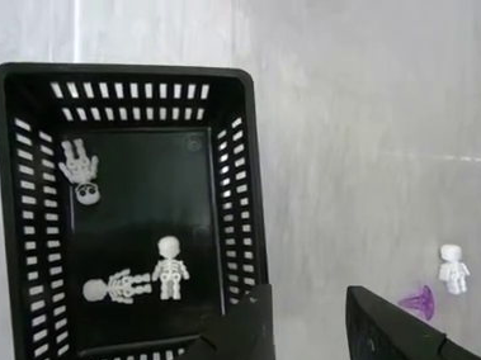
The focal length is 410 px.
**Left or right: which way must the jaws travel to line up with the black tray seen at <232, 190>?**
left

